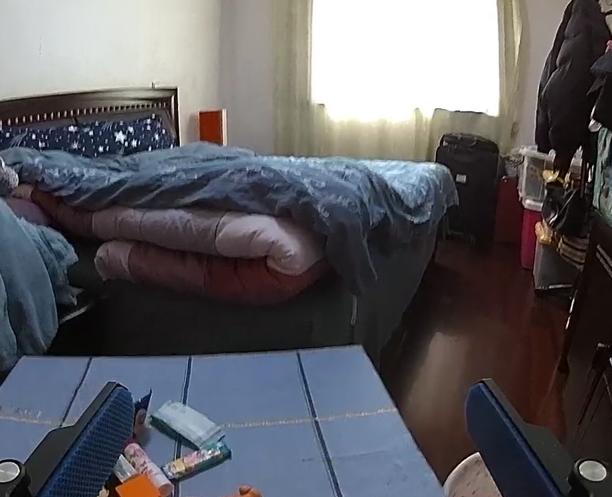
Operator: what is distance of point (x=145, y=436) to the camera
Robot: The depth is 0.42 metres.
Operator: in the picture how much farther away point (x=491, y=201) is than point (x=570, y=430)
Robot: It's 1.62 metres deeper.
Operator: How far off is point (x=515, y=277) from whoever took this picture?
Robot: 2.18 metres.
Operator: How far from the camera would you say point (x=514, y=171) is?
Robot: 2.55 metres or so.
Operator: what is distance between point (x=447, y=87) and point (x=570, y=430)
Robot: 2.55 metres
Operator: distance camera point (x=70, y=232)
Robot: Depth: 0.96 metres.
Operator: Tell me the distance from the camera to point (x=447, y=87).
Robot: It's about 2.79 metres away.
